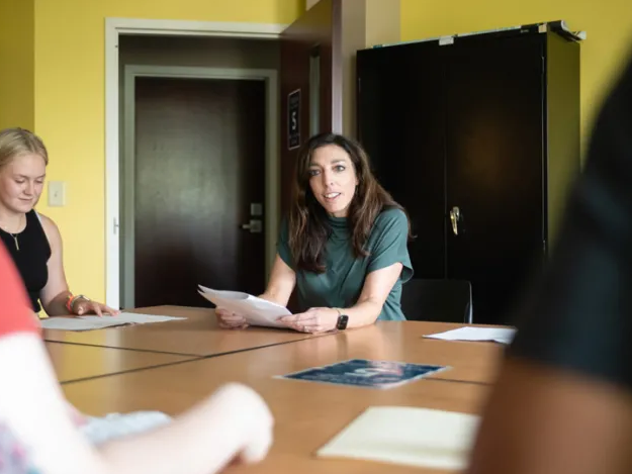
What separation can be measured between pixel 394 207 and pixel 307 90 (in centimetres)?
191

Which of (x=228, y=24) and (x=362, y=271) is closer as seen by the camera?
(x=362, y=271)

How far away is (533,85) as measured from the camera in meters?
3.84

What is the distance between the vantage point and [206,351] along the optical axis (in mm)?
1753

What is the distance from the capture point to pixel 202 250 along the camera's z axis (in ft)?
20.4

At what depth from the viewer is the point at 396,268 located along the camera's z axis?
2567mm

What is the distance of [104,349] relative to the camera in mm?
1778

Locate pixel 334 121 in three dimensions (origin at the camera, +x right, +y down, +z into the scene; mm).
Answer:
(93, -590, 4126)

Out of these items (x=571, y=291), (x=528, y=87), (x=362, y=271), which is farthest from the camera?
(x=528, y=87)

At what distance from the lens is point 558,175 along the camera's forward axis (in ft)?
12.6

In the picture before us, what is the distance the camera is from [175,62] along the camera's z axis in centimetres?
611

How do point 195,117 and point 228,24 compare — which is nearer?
point 228,24

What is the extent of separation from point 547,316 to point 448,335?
69.6 inches

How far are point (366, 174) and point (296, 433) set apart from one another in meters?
1.90

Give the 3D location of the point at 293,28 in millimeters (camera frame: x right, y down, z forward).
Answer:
(-129, -1209, 4672)

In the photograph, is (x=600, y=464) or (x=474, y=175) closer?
(x=600, y=464)

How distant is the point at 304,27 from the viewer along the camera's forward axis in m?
4.48

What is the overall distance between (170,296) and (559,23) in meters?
3.60

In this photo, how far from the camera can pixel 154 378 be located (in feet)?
4.61

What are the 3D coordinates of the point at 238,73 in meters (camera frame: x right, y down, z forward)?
(-0.59, -1.24, 6.10)

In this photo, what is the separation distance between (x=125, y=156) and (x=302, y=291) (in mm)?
3728

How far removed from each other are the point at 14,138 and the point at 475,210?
219 centimetres

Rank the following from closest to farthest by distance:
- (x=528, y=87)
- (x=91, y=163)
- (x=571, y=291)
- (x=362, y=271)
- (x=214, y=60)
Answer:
(x=571, y=291) < (x=362, y=271) < (x=528, y=87) < (x=91, y=163) < (x=214, y=60)
